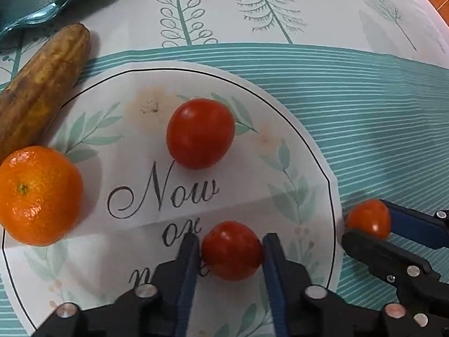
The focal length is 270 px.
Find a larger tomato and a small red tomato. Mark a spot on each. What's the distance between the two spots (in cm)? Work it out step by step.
Larger tomato: pixel (200, 133), depth ≈ 12.1 cm
Small red tomato: pixel (233, 249), depth ≈ 11.1 cm
Difference across the image ≈ 5.3 cm
Depth difference = 12.1 - 11.1 = 1.0 cm
Distance = √(difference across the image² + depth difference²) = √(5.3² + 1.0²) = 5.4 cm
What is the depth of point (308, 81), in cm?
18.0
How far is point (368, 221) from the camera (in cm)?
13.0
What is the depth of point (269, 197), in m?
0.15
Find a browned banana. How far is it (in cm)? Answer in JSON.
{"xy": [20, 120], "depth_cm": 9.8}
